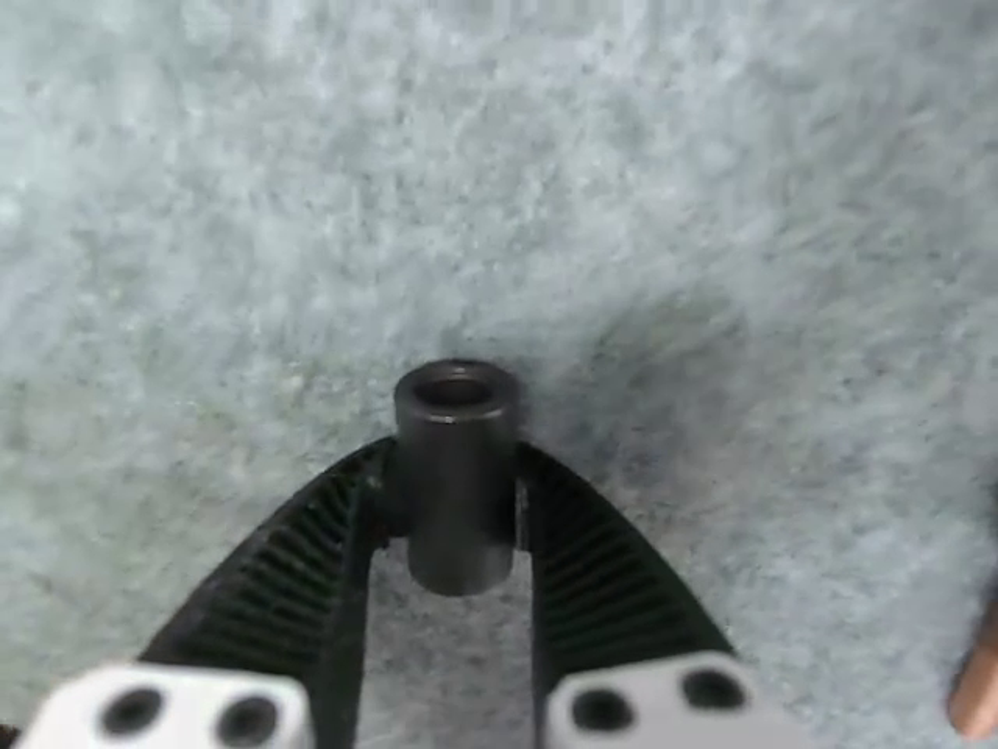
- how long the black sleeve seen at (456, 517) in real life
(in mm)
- 42 millimeters
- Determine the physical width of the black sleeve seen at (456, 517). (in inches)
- 0.9 inches
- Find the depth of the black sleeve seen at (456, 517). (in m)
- 0.112 meters
